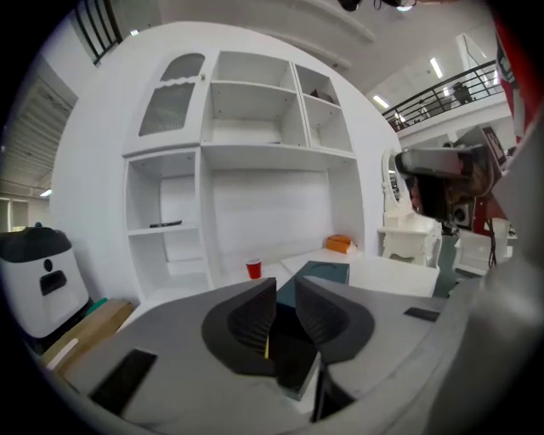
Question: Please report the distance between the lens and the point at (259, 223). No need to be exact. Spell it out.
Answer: sixty-two centimetres

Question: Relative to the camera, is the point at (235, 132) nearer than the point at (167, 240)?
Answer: no

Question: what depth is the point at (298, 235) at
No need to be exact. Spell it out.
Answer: sixty-nine centimetres

